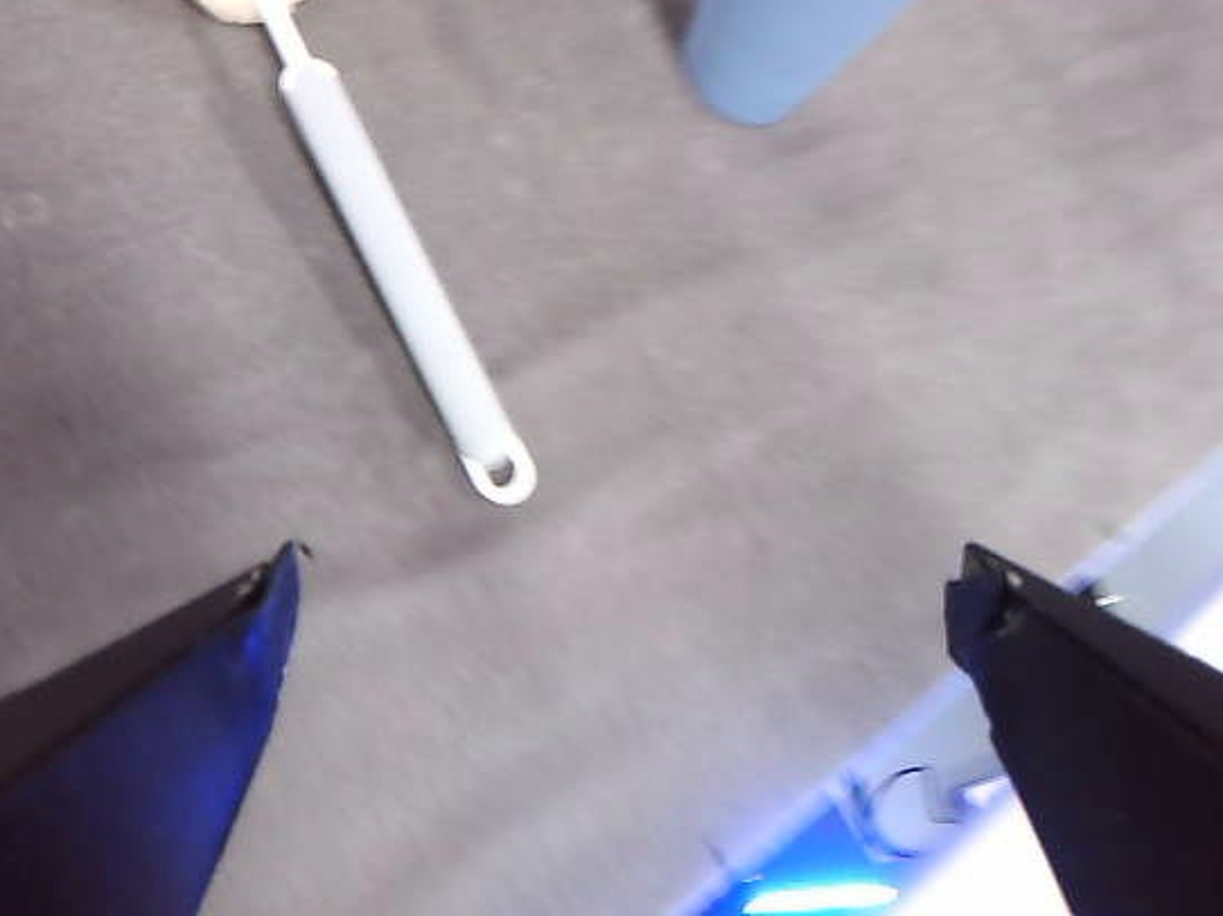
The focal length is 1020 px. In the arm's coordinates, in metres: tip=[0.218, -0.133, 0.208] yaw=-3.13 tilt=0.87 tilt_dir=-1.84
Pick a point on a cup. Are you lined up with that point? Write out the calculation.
Cup: pixel (808, 1)
Spot straight below the gripper: (418, 757)
Offset right in the image ~ 0.104 m
Offset up in the image ~ 0.249 m
Image right, in the arm's axes = (cos(yaw), sin(yaw)) = (cos(-3.13), sin(-3.13)) = (-1.000, -0.012)
Image up, in the arm's axes = (-sin(yaw), cos(yaw)) = (0.012, -1.000)
Move = offset right * image right + offset up * image up = 0.104 * (-1.000, -0.012) + 0.249 * (0.012, -1.000) = (-0.101, -0.250) m
Goal = tip + move = (0.218, -0.133) + (-0.101, -0.250) = (0.117, -0.383) m
Length of the move = sqrt((-0.101)**2 + (-0.250)**2) = 0.270 m
Lined up (within 0.02 m)? 0.270 >= 0.02, so no
